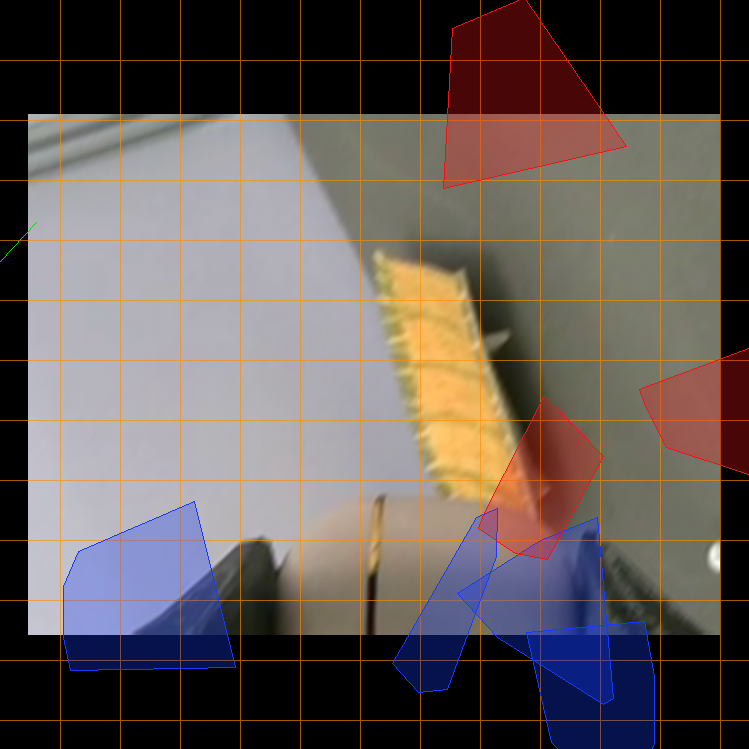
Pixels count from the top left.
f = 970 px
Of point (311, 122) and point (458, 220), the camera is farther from point (311, 122).
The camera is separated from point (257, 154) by 86.5 cm.
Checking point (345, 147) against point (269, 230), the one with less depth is point (345, 147).
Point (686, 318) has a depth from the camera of 41.3 cm.
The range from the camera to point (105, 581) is 74.3 cm.
